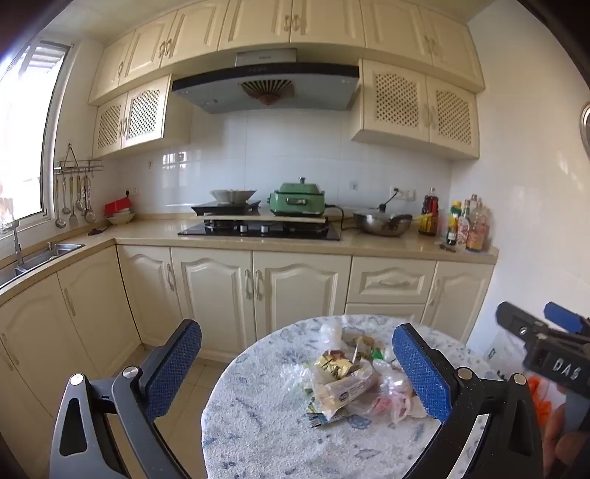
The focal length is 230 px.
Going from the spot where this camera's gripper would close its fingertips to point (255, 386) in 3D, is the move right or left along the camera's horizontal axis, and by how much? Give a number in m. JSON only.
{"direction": "left", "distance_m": 0.079}

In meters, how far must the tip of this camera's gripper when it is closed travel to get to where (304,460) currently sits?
0.288

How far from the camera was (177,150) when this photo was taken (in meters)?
1.368

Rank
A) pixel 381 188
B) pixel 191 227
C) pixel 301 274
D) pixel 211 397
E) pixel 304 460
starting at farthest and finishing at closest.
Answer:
pixel 381 188, pixel 191 227, pixel 301 274, pixel 211 397, pixel 304 460

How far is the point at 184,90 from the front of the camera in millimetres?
889

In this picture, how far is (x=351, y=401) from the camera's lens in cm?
36.0

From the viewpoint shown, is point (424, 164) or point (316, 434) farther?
point (424, 164)

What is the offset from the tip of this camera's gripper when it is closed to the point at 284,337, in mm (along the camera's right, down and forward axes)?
(-30, 151, 407)

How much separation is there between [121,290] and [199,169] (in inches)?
36.43

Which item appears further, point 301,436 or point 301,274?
point 301,274

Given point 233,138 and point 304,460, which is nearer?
point 304,460

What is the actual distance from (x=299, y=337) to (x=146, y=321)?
1.137 metres

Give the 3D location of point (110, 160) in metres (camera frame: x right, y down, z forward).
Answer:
(-1.440, -0.761, 1.257)

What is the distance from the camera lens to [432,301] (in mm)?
1002

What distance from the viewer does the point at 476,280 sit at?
3.119 feet

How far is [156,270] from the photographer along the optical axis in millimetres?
1049

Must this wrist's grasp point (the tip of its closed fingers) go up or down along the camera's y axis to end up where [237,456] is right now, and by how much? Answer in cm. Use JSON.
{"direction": "down", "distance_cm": 25.9}

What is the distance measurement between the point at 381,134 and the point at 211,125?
3.515 feet

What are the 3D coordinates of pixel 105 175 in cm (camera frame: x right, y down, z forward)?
(-145.3, -63.5, 124.5)

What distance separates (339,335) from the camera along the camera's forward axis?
1.641ft

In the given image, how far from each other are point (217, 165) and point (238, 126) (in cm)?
29.6

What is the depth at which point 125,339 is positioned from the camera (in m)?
1.128

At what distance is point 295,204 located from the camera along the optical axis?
99.2 cm

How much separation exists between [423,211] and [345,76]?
2.910 ft

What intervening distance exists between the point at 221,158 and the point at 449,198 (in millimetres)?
1574

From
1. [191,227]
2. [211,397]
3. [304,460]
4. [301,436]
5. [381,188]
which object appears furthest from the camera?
[381,188]

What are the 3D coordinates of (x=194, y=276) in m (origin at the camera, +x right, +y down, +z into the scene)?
(-0.485, 0.085, 1.041)
